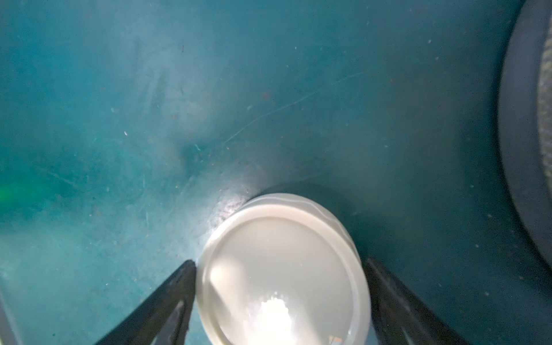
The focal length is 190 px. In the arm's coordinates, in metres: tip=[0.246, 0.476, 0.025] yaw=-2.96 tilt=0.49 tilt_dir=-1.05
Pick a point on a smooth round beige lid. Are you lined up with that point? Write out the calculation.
Smooth round beige lid: at (282, 288)
Spot straight below the gripper: (277, 271)
Offset right in the image ≈ 0.004 m
Offset up in the image ≈ 0.000 m
Image right, in the arm's axes = (cos(yaw), sin(yaw)) = (cos(-2.96), sin(-2.96)) = (-0.984, -0.181)
Image up, in the arm's axes = (-sin(yaw), cos(yaw)) = (0.181, -0.984)
Move = offset right * image right + offset up * image up = 0.004 * (-0.984, -0.181) + 0.000 * (0.181, -0.984) = (-0.004, -0.001) m
New position = tip + move = (0.246, 0.476) + (-0.004, -0.001) = (0.242, 0.475) m
Length of the move = sqrt((-0.004)^2 + (-0.001)^2) = 0.004 m
Lined up (within 0.02 m)? 0.004 < 0.02, so yes
